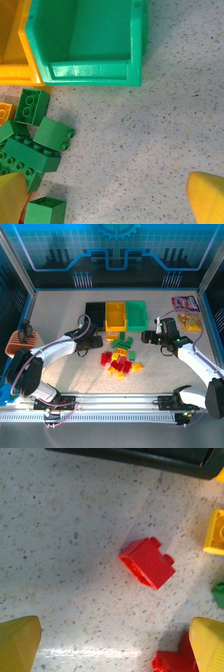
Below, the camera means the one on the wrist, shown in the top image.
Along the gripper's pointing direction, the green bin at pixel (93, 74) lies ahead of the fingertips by 0.134 m.
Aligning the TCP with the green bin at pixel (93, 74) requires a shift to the left.
